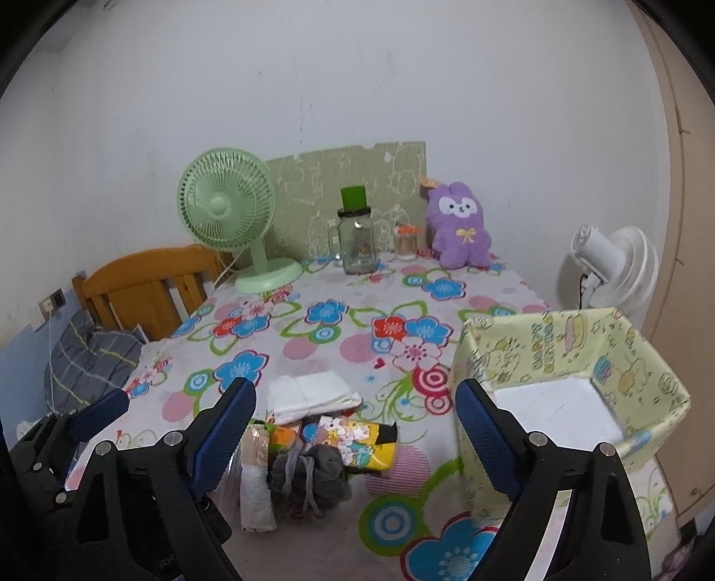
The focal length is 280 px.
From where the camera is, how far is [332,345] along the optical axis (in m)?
0.39

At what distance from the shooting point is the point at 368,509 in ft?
0.59

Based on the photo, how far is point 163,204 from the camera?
658mm

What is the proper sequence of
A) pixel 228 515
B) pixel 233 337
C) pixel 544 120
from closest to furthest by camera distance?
1. pixel 228 515
2. pixel 233 337
3. pixel 544 120

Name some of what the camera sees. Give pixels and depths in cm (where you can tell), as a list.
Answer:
- pale yellow patterned box [571, 352]: 22.0 cm
- colourful pack [352, 442]: 21.7 cm
- white fan [616, 267]
- folded white cloth [312, 393]: 26.4 cm

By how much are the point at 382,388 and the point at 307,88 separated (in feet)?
2.21

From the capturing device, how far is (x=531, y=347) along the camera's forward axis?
22.3 cm

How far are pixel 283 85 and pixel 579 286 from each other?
0.93 m

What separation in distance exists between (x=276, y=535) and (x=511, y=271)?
0.60 metres

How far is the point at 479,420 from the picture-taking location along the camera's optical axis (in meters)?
0.09

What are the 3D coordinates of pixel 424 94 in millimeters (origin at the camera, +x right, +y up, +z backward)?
(166, 511, -502)

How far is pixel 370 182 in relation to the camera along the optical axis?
0.63 meters

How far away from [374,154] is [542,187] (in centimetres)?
47.3

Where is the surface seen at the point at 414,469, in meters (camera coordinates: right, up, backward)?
(0.052, -0.143, -0.208)

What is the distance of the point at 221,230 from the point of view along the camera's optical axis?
18.66 inches

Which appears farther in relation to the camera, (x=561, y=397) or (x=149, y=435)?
(x=149, y=435)

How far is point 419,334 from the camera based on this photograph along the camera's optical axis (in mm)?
380

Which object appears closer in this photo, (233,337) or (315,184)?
(233,337)
